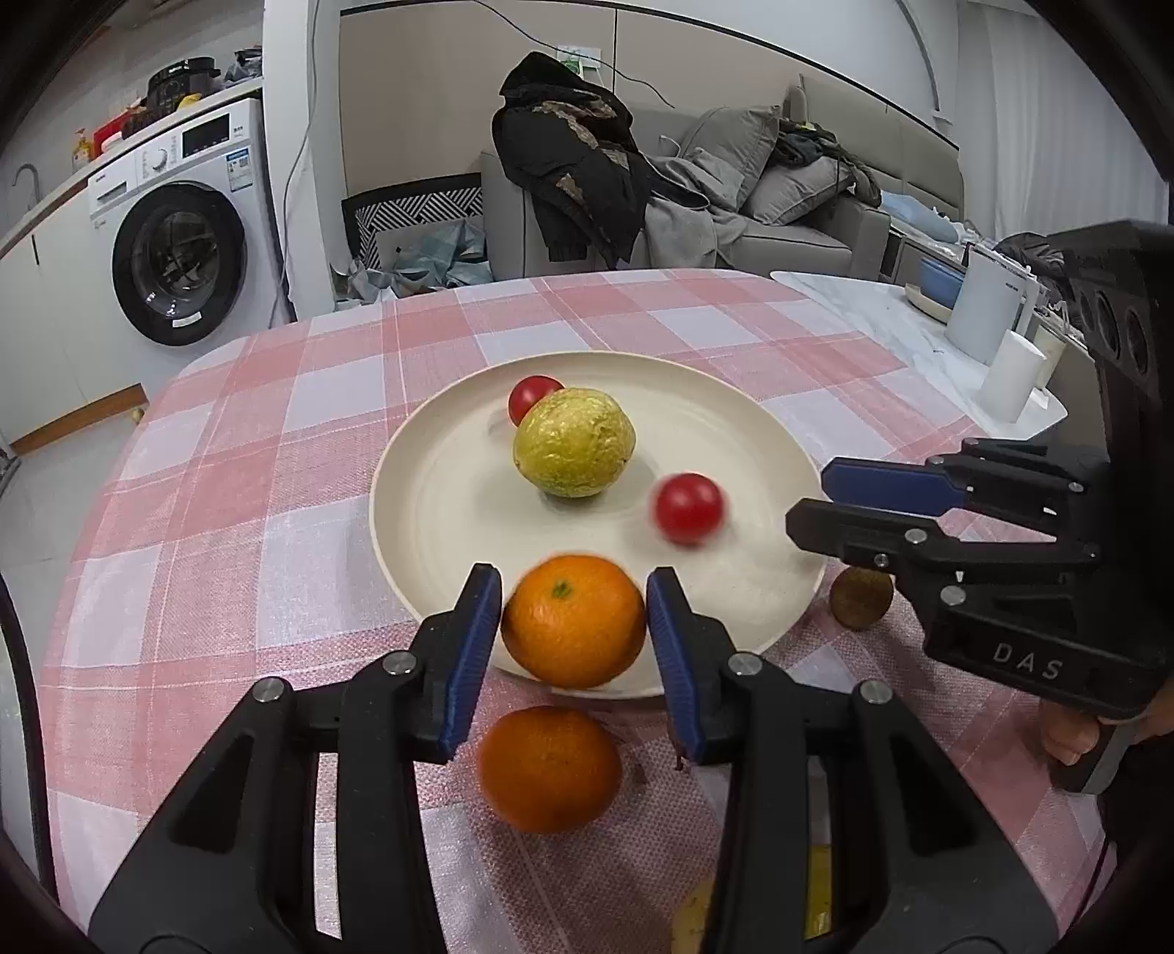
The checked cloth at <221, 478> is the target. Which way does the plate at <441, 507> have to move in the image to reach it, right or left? Left.
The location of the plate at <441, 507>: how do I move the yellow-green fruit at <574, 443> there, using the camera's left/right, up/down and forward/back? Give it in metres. Left: 0.059 meters; down: 0.027 meters; forward: 0.022 meters.
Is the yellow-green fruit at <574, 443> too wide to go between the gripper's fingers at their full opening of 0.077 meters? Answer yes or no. No.
